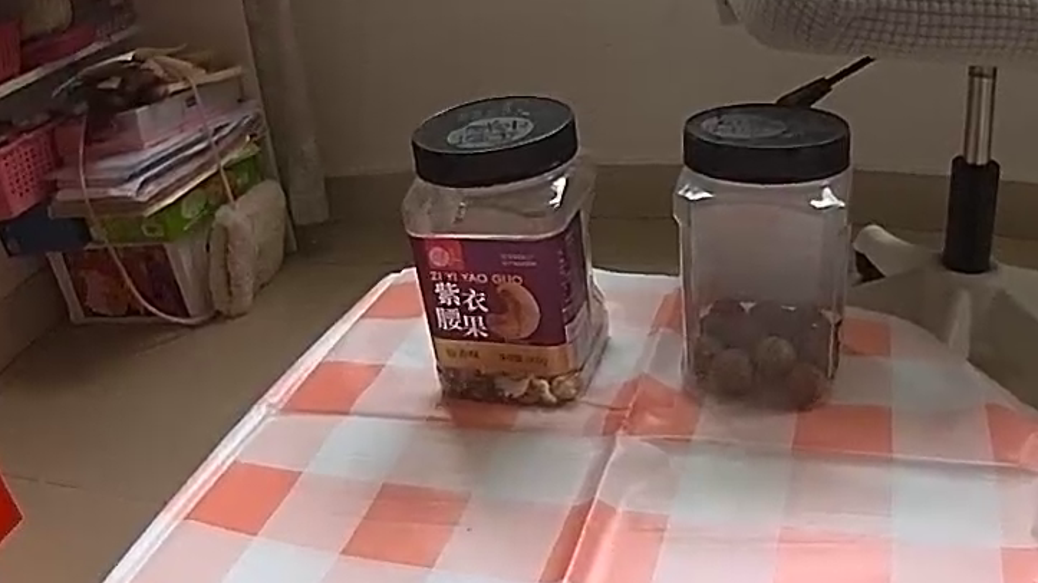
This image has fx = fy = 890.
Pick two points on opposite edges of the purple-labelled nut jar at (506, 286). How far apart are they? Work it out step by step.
Real span ≈ 18.3 cm
Edge pixels: (479, 99), (524, 402)
Apparent span = √((524 - 479)² + (402 - 99)²) = 306 px
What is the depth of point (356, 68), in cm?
133.9
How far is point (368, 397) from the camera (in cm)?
55.6
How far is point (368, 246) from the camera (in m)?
1.424
